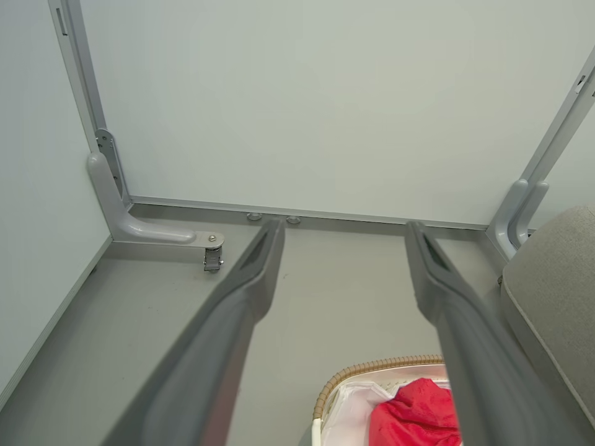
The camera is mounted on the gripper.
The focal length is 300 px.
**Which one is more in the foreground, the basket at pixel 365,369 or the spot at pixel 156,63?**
basket at pixel 365,369

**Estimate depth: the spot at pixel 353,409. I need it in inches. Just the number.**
15.8

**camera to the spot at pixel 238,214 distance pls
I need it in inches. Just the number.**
34.5

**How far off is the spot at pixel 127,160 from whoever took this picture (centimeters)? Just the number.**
77.7

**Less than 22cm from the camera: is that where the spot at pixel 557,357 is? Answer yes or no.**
No

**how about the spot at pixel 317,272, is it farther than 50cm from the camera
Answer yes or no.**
Yes

